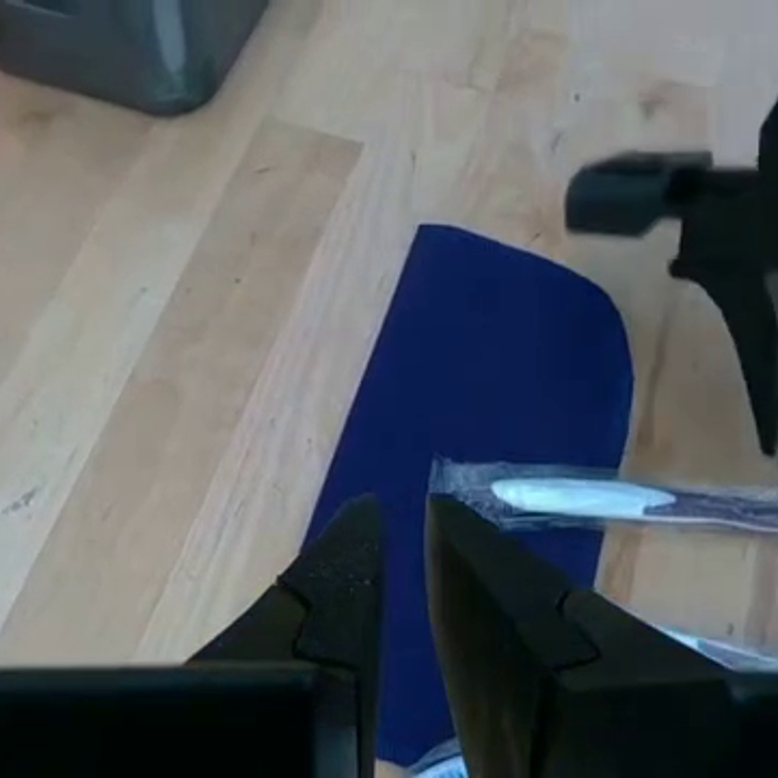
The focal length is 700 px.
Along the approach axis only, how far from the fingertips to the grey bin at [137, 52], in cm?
Roughly 21.9 cm.

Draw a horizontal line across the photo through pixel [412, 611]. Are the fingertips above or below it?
The fingertips appear above pixel [412, 611] in the photo.

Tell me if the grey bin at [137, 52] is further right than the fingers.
no

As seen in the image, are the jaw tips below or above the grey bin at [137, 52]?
In the image, the jaw tips are below the grey bin at [137, 52].

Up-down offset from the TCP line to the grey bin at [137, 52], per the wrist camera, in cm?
A correction of 9.0 cm up.

